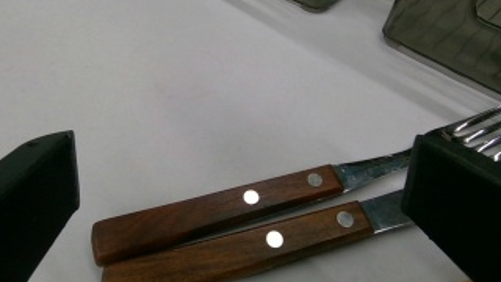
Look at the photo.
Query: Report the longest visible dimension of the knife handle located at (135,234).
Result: 9.6 cm.
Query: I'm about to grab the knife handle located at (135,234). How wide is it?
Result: 1.3 cm.
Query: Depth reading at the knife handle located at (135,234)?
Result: 12.2 cm.
